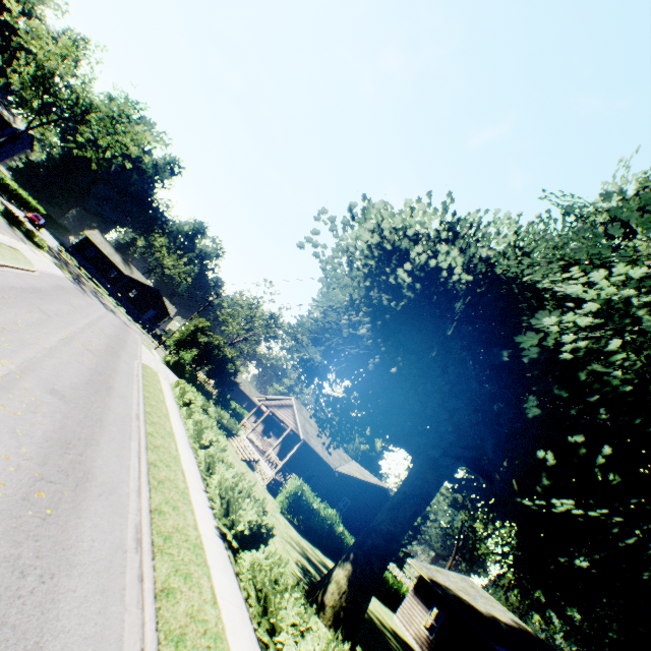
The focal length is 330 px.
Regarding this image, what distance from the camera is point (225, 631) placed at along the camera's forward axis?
6711mm

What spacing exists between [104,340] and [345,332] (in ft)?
58.5

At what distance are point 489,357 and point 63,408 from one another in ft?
41.7

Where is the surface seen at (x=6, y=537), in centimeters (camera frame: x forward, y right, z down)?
(466, -457, 304)

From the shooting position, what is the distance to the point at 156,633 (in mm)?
5258

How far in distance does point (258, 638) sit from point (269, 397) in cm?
2612

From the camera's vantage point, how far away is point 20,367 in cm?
914

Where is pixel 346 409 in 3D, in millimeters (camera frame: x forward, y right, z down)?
(17797, 1140, 4588)

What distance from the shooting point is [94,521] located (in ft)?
21.1

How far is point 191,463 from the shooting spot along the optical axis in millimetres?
14375

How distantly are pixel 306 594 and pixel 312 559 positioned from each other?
5971mm

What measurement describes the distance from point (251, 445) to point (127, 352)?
1305cm

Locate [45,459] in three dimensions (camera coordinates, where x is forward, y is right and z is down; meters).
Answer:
(6.77, -5.82, 2.78)

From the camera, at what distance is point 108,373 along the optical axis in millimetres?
15773

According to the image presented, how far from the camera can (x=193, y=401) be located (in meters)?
23.3

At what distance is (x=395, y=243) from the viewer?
11.4 m

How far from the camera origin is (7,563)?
4.38 metres

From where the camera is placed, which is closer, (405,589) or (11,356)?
(11,356)

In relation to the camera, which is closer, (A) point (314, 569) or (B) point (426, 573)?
(A) point (314, 569)

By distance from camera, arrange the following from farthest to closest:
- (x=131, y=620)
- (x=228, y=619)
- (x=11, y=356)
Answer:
(x=11, y=356), (x=228, y=619), (x=131, y=620)

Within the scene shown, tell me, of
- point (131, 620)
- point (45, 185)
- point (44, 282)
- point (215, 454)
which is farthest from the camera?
point (45, 185)

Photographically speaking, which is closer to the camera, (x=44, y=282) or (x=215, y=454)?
(x=215, y=454)

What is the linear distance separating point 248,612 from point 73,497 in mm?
5044
